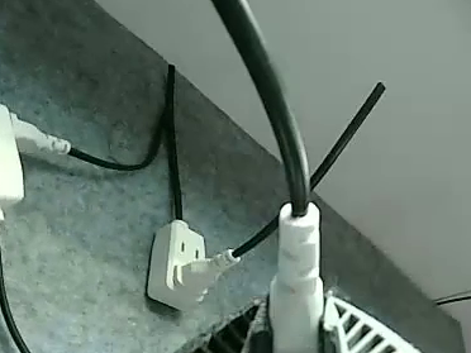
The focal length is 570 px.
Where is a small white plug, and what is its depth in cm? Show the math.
Position in the image: (181, 273)
Edge pixels: (162, 302), (203, 238)
Size in pixels = sqrt((203 - 162)^2 + (302 - 238)^2) = 76 px
True size ≈ 4.8 cm
Distance = focal length * true size / size in pixels = 570 * 4.8 / 76 = 36.0 cm
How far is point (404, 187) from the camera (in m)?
0.551
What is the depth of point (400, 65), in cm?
43.1
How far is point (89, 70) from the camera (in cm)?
38.3
